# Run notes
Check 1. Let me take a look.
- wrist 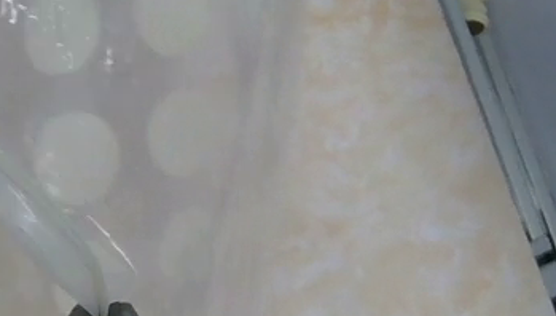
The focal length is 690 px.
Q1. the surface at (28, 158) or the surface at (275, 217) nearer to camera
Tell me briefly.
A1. The surface at (28, 158) is in front.

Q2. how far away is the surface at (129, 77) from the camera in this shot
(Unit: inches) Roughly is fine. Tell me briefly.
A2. Depth: 16 inches.

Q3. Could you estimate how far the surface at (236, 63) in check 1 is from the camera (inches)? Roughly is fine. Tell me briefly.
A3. Looks like 17 inches.

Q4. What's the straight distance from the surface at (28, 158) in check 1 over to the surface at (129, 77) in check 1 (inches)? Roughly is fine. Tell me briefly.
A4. Estimated: 3 inches.

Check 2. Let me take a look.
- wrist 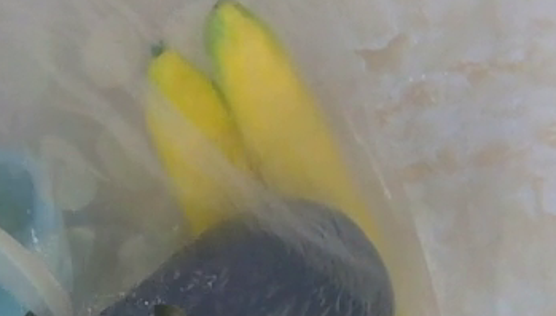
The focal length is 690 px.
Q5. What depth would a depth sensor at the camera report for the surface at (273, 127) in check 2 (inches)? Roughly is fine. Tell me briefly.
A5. It's about 12 inches away.

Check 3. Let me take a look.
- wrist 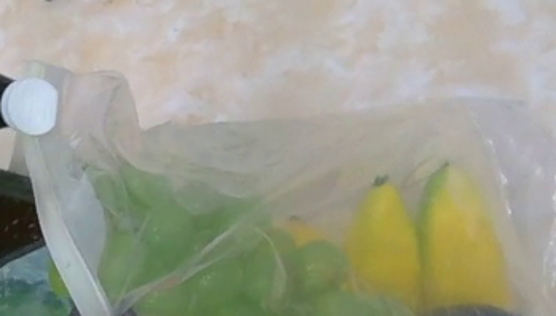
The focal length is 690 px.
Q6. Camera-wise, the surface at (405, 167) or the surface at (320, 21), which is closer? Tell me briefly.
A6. I'd say the surface at (405, 167).

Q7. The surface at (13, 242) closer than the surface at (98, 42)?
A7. yep

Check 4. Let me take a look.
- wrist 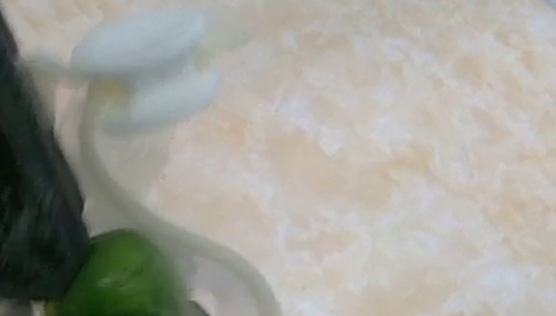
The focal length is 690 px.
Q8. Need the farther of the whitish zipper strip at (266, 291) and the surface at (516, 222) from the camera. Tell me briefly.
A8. The surface at (516, 222) is the farther one.

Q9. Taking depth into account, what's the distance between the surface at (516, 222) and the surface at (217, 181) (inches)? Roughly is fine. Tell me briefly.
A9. Roughly 8 inches in a straight line.

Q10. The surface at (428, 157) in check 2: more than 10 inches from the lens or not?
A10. yep

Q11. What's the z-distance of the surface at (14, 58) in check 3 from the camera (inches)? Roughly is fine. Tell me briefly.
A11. It's roughly 20 inches from the lens.

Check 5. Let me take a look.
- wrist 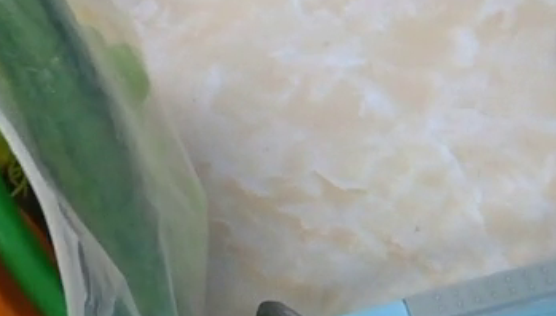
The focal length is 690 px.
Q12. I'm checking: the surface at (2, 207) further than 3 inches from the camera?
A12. yep

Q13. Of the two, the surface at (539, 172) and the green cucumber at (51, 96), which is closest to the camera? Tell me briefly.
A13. Going with the green cucumber at (51, 96).

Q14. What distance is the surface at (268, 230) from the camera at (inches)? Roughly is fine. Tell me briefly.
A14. Estimated at 14 inches.

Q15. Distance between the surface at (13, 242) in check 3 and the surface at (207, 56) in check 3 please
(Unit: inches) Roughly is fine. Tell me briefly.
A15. That's roughly 11 inches.

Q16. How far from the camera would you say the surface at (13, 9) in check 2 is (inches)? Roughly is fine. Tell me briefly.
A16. About 13 inches.

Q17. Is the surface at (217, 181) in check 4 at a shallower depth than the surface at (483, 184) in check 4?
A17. yep

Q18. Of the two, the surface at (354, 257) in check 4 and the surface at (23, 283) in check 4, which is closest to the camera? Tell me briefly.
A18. Should be the surface at (23, 283) in check 4.

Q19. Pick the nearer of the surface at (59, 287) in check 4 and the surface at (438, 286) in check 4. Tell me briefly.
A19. The surface at (59, 287) in check 4, it seems.

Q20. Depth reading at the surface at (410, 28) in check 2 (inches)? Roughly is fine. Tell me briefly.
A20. Roughly 13 inches from the viewpoint.

